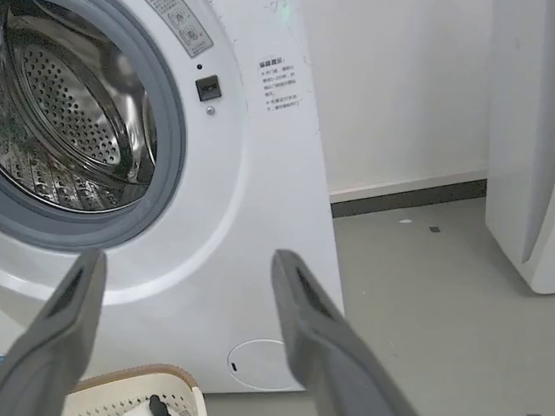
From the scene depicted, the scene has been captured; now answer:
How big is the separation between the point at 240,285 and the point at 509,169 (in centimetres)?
50.1

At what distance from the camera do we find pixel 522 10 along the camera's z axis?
62.5cm

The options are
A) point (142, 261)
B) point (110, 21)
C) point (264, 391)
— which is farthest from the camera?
point (264, 391)

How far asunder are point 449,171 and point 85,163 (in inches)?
31.01

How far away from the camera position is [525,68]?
649 mm

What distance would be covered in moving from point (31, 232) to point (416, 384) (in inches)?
23.46

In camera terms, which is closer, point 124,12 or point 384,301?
point 124,12

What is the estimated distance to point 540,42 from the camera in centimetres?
59.8

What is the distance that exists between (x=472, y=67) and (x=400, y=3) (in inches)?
7.27

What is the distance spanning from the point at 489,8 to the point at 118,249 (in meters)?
0.769

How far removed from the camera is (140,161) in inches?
33.77

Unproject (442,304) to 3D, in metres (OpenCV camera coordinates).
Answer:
(0.277, 0.168, 0.786)

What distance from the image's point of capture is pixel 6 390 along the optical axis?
0.196 feet

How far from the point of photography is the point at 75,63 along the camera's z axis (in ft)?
2.475

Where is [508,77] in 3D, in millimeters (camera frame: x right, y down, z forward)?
(329, -189, 702)

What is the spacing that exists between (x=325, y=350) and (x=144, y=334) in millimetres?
547

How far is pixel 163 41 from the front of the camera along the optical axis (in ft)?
1.307

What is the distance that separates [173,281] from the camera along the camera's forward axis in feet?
1.716

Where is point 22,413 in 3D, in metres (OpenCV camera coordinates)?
(-0.040, 0.033, 0.058)

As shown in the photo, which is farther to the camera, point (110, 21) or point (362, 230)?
point (362, 230)

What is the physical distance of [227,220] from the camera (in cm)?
48.5

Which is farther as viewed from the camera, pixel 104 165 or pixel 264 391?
pixel 104 165

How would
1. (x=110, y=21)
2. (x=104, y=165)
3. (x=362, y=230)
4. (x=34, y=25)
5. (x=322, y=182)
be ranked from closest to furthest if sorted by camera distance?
(x=110, y=21)
(x=322, y=182)
(x=34, y=25)
(x=104, y=165)
(x=362, y=230)
